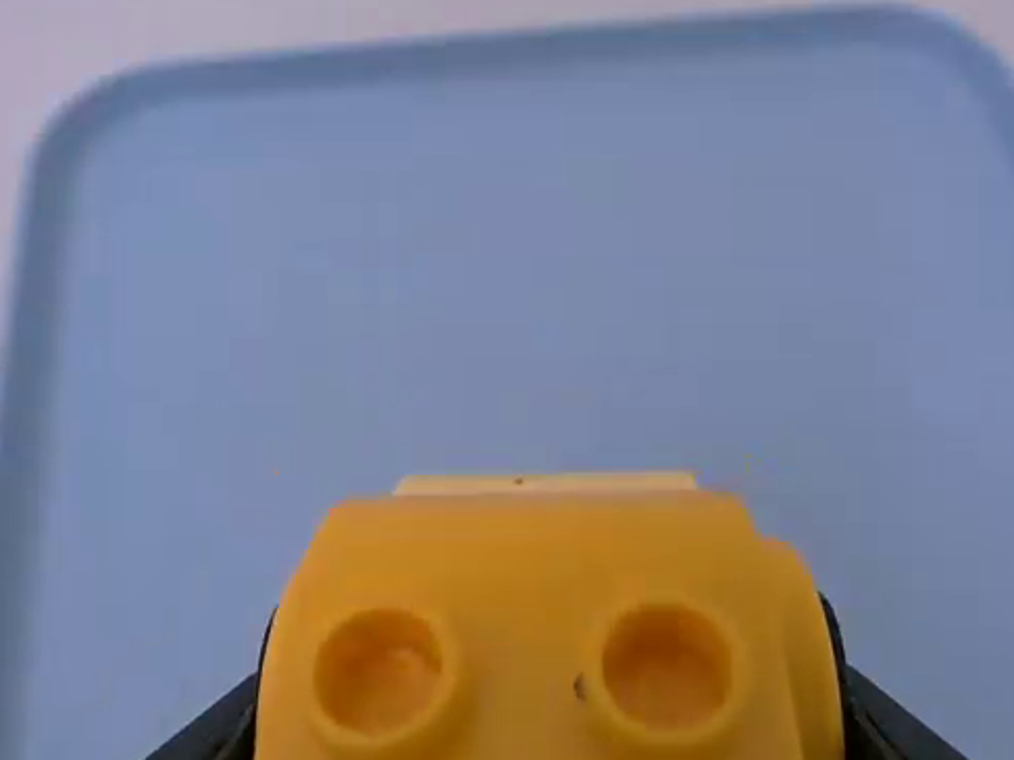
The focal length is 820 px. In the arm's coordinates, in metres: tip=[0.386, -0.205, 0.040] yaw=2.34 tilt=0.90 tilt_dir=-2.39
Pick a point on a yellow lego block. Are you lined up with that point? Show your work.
Yellow lego block: at (525, 588)
Going straight down, the gripper lands at: (554, 717)
Offset right in the image ≈ -0.003 m
Offset up in the image ≈ 0.010 m
Image right, in the arm's axes = (cos(yaw), sin(yaw)) = (cos(2.34), sin(2.34)) = (-0.696, 0.718)
Image up, in the arm's axes = (-sin(yaw), cos(yaw)) = (-0.718, -0.696)
Move = offset right × image right + offset up × image up = -0.003 × (-0.696, 0.718) + 0.010 × (-0.718, -0.696) = (-0.005, -0.009) m
Target = tip + move = (0.386, -0.205) + (-0.005, -0.009) = (0.381, -0.214) m
Length of the move = √((-0.005)² + (-0.009)²) = 0.010 m
Lined up (within 0.02 m)? 0.010 < 0.02, so yes
